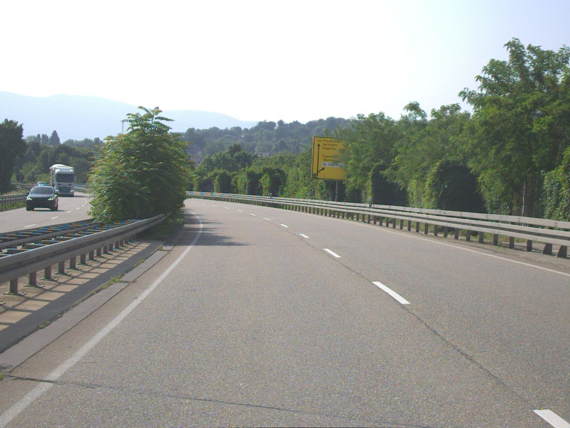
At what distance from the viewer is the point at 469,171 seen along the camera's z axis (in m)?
56.5

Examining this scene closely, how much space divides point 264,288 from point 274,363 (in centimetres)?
800

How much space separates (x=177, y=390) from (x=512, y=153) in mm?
37617

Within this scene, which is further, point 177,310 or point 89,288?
point 89,288

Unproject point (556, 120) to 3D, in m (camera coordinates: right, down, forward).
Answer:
(9.37, -3.19, 41.92)

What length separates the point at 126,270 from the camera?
70.9ft

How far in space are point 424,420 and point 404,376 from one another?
187 cm

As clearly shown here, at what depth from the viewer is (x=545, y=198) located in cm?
4454

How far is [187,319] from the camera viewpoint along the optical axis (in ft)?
47.5

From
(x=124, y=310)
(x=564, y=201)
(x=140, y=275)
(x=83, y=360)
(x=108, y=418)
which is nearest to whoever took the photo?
(x=108, y=418)

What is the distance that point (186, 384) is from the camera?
9.66 metres

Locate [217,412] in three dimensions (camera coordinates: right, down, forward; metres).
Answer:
(-0.47, 1.36, 8.49)

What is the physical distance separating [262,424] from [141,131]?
127 feet

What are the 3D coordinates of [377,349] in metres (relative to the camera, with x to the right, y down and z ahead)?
(0.90, 1.30, 11.83)

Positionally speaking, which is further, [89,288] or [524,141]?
[524,141]

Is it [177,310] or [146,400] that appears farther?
[177,310]

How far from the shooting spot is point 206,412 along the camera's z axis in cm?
851

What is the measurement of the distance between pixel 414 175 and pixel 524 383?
60931mm

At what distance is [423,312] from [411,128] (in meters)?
56.2

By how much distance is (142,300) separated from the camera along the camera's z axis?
1661cm

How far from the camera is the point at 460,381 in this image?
32.2ft

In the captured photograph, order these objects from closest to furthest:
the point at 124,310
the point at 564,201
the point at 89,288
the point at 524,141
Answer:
1. the point at 124,310
2. the point at 89,288
3. the point at 564,201
4. the point at 524,141

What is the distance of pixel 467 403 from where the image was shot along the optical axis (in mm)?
8768
